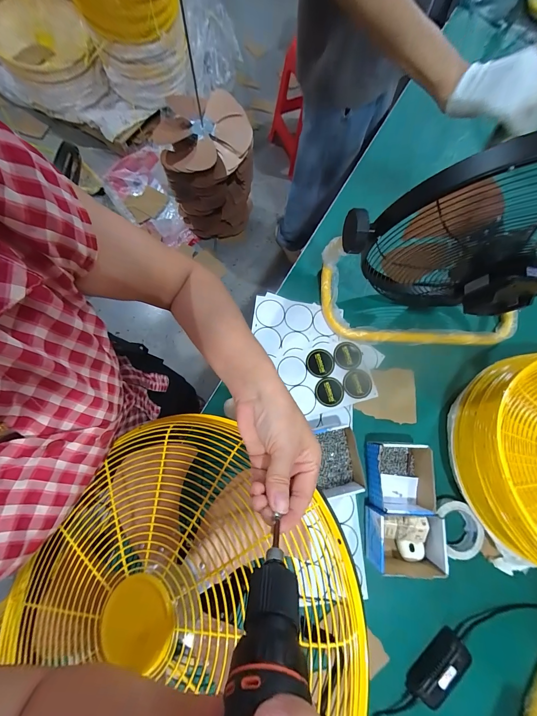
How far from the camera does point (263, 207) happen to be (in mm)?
1638

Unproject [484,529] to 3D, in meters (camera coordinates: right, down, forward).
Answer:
(0.445, 0.354, 0.587)

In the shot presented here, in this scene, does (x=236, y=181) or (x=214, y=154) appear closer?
(x=214, y=154)

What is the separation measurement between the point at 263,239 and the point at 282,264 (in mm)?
241

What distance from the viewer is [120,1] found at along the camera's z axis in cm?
118.9

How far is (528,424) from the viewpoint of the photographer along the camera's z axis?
0.549 metres

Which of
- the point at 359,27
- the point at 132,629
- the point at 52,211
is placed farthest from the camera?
the point at 359,27

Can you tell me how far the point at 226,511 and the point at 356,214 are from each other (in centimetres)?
47.5

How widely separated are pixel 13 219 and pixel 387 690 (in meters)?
0.910

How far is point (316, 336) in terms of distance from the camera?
69.0cm

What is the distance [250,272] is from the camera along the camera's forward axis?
1.470 meters

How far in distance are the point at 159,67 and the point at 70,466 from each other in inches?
73.58

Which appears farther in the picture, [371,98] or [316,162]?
[316,162]

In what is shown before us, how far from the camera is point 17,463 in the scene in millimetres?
226

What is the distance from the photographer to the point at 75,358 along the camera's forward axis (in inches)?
9.75

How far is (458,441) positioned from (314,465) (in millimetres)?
493

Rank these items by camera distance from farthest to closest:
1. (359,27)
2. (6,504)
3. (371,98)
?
(371,98) → (359,27) → (6,504)

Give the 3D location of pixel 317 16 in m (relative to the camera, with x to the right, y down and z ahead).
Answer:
(0.097, -0.669, 0.559)

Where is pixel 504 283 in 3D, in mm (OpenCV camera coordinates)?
(357, -112, 432)

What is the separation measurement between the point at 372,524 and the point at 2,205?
719 mm

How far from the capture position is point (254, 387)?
10.98 inches

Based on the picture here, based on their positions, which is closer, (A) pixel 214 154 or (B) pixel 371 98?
(B) pixel 371 98

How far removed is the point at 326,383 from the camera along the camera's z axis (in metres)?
0.668
